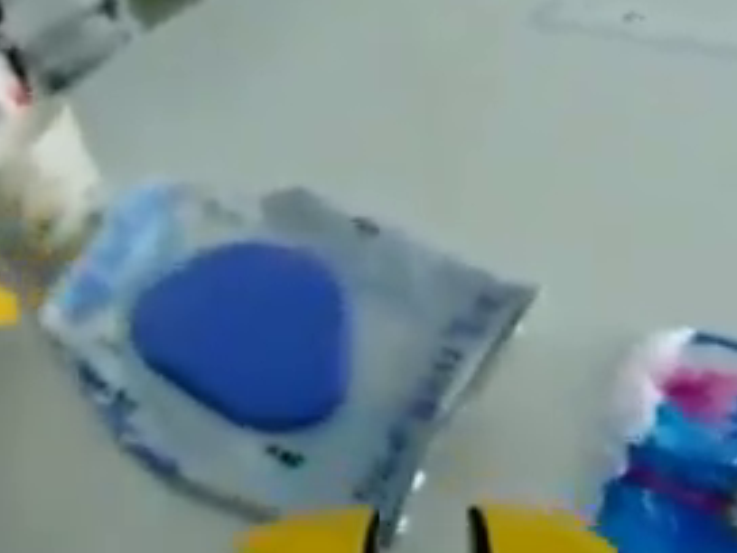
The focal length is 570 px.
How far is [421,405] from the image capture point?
166mm

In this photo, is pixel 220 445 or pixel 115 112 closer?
pixel 220 445

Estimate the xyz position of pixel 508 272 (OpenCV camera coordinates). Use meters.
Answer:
(0.054, -0.001, 0.218)

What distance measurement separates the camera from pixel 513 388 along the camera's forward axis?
184 mm

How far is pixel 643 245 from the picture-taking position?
20.8 cm

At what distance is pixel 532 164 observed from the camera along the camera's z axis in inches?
10.14

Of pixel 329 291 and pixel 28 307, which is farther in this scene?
pixel 28 307

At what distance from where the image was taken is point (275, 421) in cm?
18.7

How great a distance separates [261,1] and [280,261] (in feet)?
1.388

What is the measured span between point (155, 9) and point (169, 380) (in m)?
3.742

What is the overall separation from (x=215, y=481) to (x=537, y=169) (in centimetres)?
19.0

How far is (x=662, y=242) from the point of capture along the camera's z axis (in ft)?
0.678

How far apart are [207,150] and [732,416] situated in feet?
1.030

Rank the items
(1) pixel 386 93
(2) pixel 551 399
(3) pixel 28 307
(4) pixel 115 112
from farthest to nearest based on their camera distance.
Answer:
(4) pixel 115 112 > (1) pixel 386 93 > (3) pixel 28 307 > (2) pixel 551 399

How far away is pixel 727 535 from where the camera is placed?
12.2 centimetres

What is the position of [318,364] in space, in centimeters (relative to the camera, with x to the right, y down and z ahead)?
(-1.7, 3.0, 19.7)

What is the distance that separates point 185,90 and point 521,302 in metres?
0.350

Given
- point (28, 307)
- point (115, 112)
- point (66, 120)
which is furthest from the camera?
point (115, 112)

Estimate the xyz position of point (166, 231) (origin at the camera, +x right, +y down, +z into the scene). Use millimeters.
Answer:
(-100, -21, 271)

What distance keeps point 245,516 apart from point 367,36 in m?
0.347

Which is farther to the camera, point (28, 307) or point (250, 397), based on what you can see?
point (28, 307)

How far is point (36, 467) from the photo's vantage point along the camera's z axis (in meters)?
0.207

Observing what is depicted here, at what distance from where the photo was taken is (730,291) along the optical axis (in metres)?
0.182
